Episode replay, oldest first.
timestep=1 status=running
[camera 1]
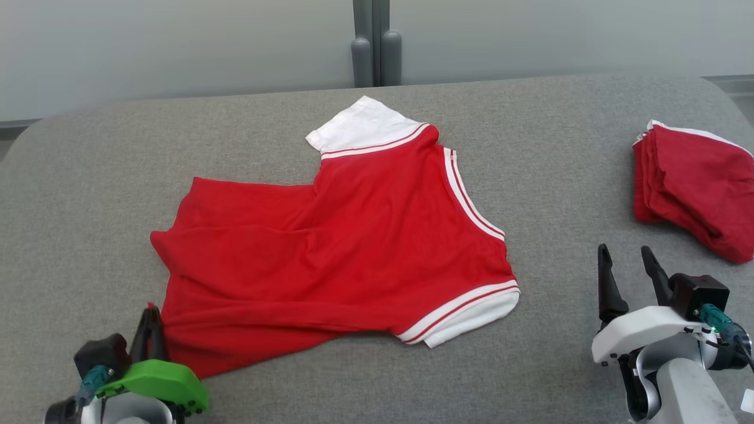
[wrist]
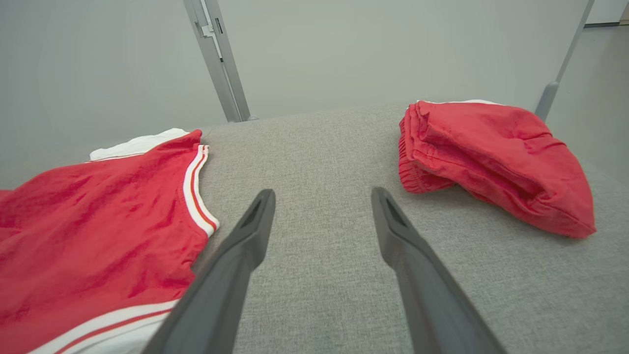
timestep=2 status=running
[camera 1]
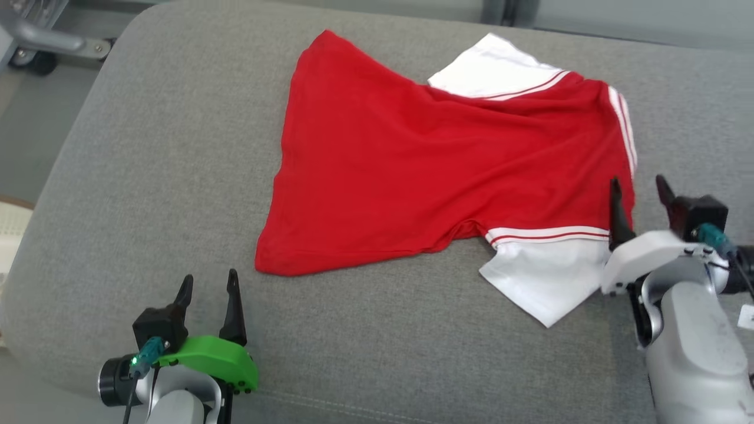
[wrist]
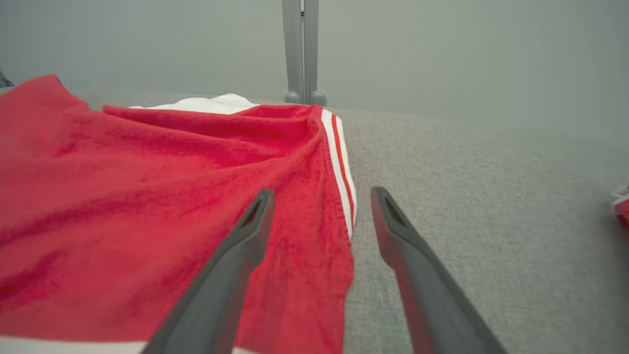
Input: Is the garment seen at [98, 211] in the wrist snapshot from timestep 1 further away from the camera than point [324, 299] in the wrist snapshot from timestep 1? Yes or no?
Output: yes
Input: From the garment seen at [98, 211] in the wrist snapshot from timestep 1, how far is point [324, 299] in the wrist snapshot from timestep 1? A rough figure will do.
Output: 9 inches
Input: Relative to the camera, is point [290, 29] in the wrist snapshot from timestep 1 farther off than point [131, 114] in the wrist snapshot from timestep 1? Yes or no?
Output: no
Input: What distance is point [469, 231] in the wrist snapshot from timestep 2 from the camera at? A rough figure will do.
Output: Maybe 6 inches.
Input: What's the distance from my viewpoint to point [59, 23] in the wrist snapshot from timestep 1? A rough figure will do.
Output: Close to 22 inches.
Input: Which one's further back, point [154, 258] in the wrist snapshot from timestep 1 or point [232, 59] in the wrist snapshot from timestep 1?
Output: I think point [232, 59] in the wrist snapshot from timestep 1.
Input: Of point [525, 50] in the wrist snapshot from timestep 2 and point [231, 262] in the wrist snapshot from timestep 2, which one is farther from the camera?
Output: That's point [525, 50] in the wrist snapshot from timestep 2.
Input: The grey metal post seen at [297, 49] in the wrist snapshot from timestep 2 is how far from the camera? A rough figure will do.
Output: About 21 inches from the camera.
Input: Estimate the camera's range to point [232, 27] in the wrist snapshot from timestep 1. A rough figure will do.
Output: Maybe 23 inches.
